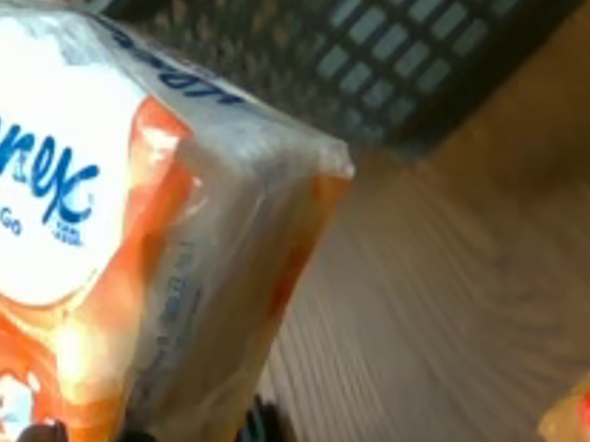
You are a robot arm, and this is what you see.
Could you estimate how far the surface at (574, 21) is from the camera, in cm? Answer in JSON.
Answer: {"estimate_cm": 69.4}
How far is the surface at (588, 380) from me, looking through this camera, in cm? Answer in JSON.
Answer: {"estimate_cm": 50.8}
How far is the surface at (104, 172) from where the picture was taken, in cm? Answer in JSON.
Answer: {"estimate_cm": 8.7}
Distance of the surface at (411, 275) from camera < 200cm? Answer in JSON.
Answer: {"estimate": true}
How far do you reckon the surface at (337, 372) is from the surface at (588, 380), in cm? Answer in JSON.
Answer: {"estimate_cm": 21.4}
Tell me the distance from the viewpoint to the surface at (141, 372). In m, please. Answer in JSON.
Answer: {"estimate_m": 0.090}
